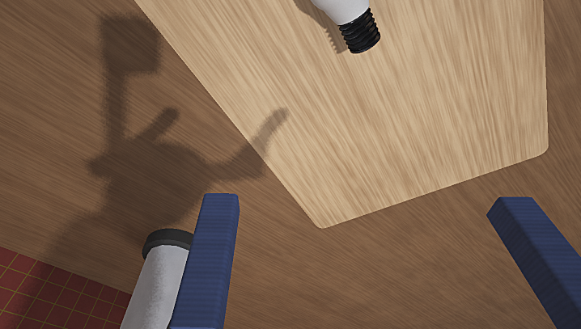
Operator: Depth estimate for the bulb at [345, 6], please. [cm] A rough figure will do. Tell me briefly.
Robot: The z-distance from the camera to the bulb at [345, 6] is 21 cm.
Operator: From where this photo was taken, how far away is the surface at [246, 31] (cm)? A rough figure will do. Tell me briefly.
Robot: In this image, the depth of the surface at [246, 31] is roughly 26 cm.
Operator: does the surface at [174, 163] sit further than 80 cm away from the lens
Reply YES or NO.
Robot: NO
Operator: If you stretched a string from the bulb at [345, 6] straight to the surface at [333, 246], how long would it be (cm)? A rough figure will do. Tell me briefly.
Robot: A string stretched from the bulb at [345, 6] to the surface at [333, 246] would measure 34 cm.
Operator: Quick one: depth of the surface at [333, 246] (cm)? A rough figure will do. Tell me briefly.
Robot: The surface at [333, 246] has a depth from the camera of 46 cm.
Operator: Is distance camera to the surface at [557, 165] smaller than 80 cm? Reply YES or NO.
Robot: YES
